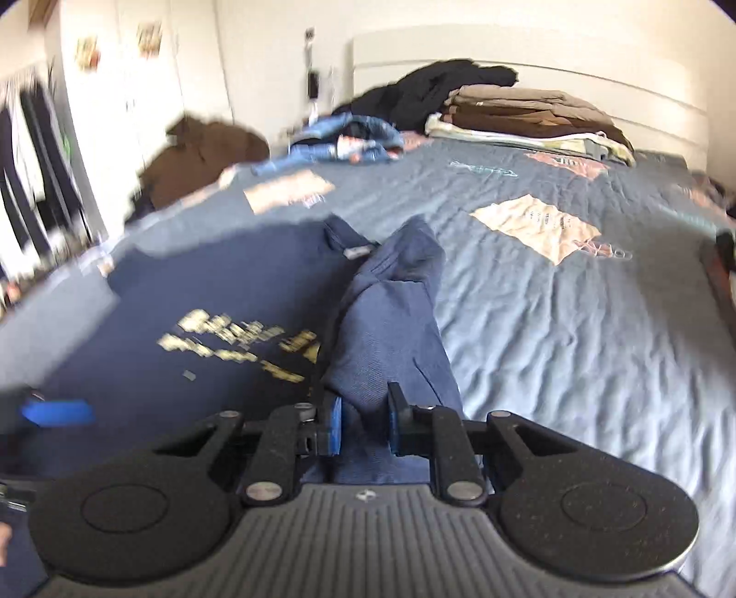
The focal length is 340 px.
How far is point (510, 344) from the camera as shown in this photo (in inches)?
12.15

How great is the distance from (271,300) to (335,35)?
1840mm

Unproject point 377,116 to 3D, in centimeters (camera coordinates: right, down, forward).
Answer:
(5.0, -70.4, 110.3)

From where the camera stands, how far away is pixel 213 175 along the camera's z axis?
0.995m

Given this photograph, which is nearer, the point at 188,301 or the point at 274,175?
the point at 188,301

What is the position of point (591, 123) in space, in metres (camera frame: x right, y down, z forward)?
(0.791, -0.650, 0.865)

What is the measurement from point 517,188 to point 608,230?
230mm

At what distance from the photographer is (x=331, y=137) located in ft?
3.191

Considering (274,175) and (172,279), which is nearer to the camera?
(172,279)

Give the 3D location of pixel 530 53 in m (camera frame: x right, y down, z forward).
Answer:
(0.700, -1.084, 1.012)

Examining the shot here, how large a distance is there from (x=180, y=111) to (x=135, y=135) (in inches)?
14.60

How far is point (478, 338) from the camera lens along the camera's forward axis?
0.322m

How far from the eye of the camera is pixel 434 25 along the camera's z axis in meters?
1.153

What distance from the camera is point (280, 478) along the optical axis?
0.062m

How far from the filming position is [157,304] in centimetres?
38.2

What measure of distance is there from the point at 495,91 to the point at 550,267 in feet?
2.841

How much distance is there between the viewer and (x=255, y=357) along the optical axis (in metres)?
0.316

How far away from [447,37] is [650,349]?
1549 mm

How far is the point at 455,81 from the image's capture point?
96.0 centimetres

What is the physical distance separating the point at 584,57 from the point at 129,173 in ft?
8.086

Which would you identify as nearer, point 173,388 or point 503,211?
point 173,388

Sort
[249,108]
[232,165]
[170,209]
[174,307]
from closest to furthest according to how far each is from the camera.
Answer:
[174,307], [170,209], [232,165], [249,108]

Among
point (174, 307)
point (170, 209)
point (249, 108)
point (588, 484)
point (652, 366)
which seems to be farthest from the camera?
point (249, 108)
